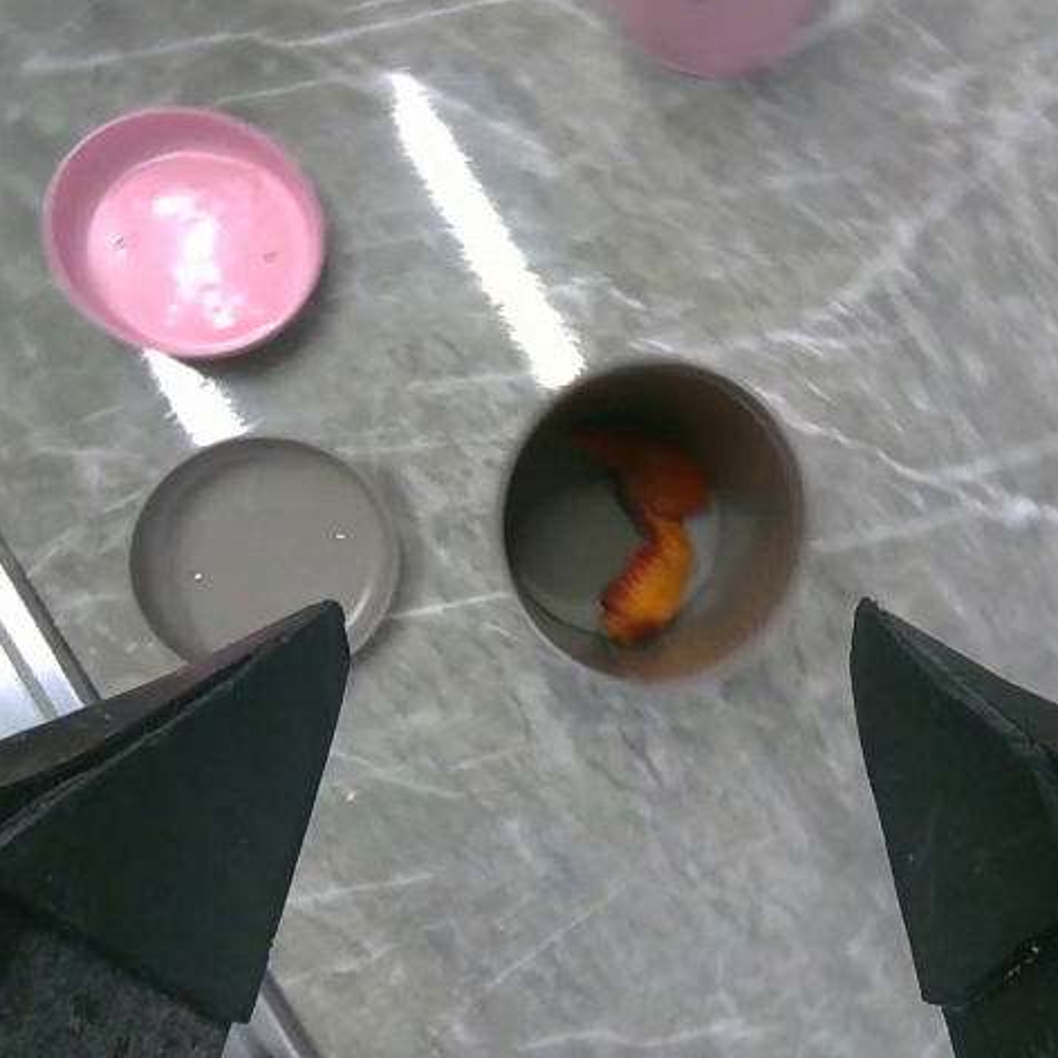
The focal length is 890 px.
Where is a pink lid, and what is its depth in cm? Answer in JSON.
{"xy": [184, 231], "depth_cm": 40.3}
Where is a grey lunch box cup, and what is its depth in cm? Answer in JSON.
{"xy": [769, 570], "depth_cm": 30.6}
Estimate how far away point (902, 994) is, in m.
0.442
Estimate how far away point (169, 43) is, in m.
0.416
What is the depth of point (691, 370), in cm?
28.6
